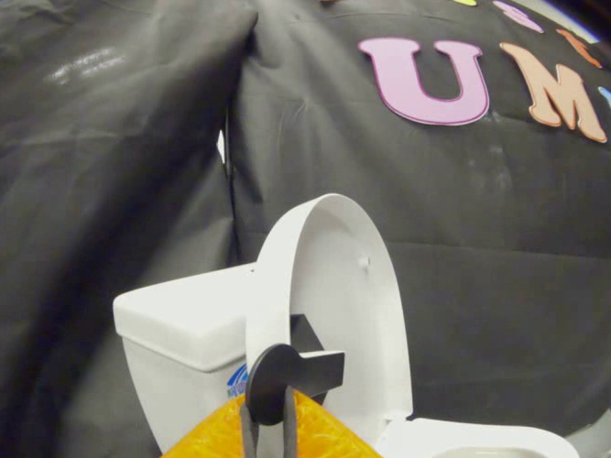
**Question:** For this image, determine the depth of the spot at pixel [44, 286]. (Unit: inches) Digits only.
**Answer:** 9.5

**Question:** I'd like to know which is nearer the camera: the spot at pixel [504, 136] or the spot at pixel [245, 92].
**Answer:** spot at pixel [504, 136]

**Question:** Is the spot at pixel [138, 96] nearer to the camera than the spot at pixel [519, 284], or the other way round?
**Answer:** spot at pixel [138, 96]

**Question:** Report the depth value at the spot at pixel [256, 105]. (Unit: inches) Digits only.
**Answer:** 26.9

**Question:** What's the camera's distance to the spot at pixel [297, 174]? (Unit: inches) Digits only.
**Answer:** 26.4

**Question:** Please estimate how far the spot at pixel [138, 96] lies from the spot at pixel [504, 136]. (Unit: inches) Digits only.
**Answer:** 29.6

